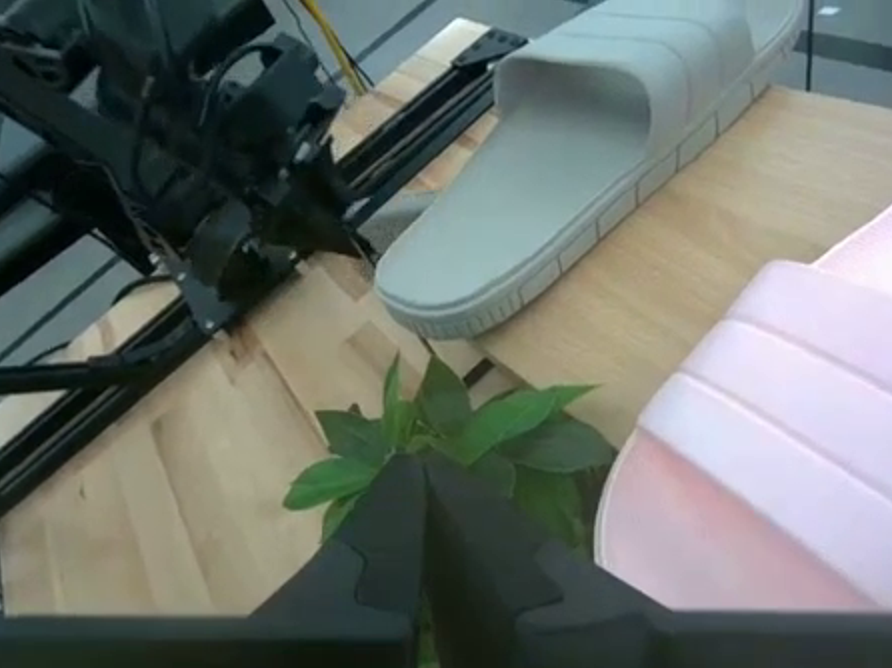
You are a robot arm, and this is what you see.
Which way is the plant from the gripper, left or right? right
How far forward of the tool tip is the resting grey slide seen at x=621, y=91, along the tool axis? 21.9 cm
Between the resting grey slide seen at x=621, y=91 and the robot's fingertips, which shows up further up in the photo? the resting grey slide seen at x=621, y=91
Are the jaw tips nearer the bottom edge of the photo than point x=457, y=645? no
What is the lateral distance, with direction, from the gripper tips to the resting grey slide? 10.5 cm right
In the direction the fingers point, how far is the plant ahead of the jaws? 11.4 cm
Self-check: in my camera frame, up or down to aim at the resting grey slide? up
